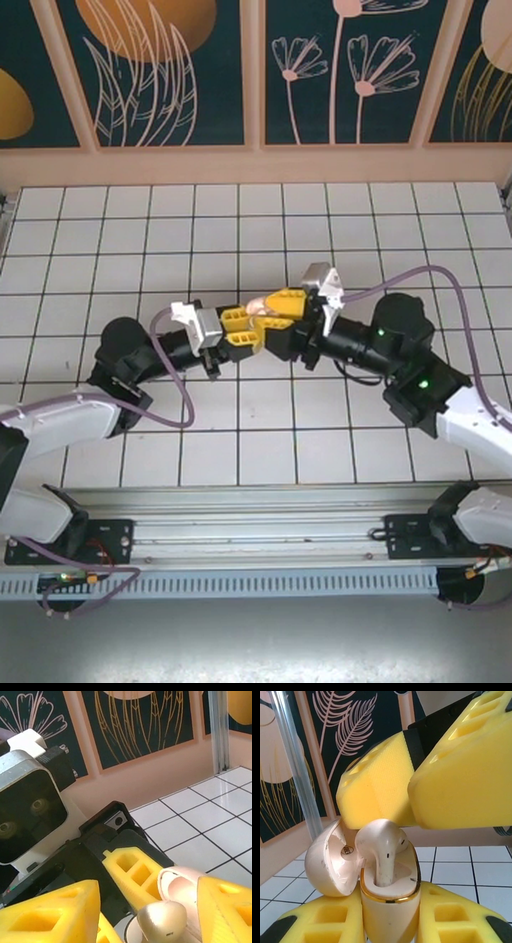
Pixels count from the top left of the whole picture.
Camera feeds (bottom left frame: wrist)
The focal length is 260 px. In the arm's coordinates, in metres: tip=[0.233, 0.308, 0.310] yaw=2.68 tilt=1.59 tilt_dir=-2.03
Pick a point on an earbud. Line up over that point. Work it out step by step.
Earbud: pixel (162, 922)
Where the gripper would land: (151, 907)
Error right in the image ≈ 0.004 m
Error up in the image ≈ -0.005 m
Image right, in the arm's axes = (cos(yaw), sin(yaw)) = (cos(2.68), sin(2.68)) = (-0.895, 0.445)
Image up, in the arm's axes = (-sin(yaw), cos(yaw)) = (-0.445, -0.895)
Move = error right × image right + error up × image up = 0.004 × (-0.895, 0.445) + (-0.005) × (-0.445, -0.895) = (-0.001, 0.006) m
Target = tip + move = (0.233, 0.308) + (-0.001, 0.006) = (0.232, 0.314) m
Distance to move = √((-0.001)² + 0.006²) = 0.006 m
Lined up already (within 0.02 m)? 0.006 < 0.02, so yes
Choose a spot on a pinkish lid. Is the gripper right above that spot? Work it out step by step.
Pinkish lid: pixel (185, 885)
Where the gripper would land: (151, 907)
Error right in the image ≈ 0.014 m
Error up in the image ≈ 0.010 m
Image right, in the arm's axes = (cos(yaw), sin(yaw)) = (cos(2.68), sin(2.68)) = (-0.895, 0.445)
Image up, in the arm's axes = (-sin(yaw), cos(yaw)) = (-0.445, -0.895)
Move = error right × image right + error up × image up = 0.014 × (-0.895, 0.445) + 0.010 × (-0.445, -0.895) = (-0.017, -0.003) m
Target = tip + move = (0.233, 0.308) + (-0.017, -0.003) = (0.216, 0.305) m
Distance to move = √((-0.017)² + (-0.003)²) = 0.017 m
Lined up (within 0.02 m)? 0.017 < 0.02, so yes
